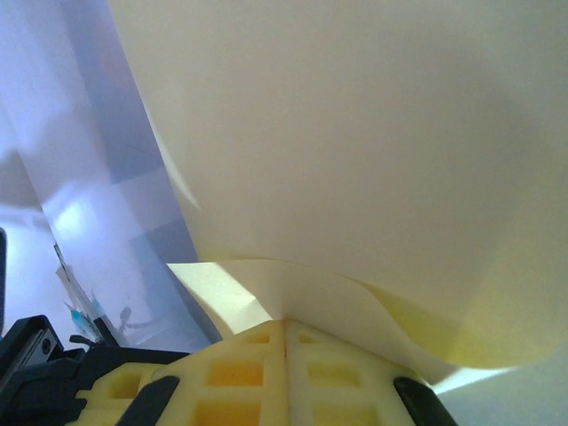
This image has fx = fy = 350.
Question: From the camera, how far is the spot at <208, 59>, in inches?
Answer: About 3.7 inches.

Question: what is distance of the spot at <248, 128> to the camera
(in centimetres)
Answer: About 9.1 centimetres.

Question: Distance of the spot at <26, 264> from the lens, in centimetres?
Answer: About 58.2 centimetres.

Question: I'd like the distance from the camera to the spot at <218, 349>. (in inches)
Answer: About 2.9 inches.

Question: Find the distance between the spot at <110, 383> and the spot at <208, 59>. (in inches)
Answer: About 4.3 inches.

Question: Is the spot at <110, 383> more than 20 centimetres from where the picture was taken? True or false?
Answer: False.

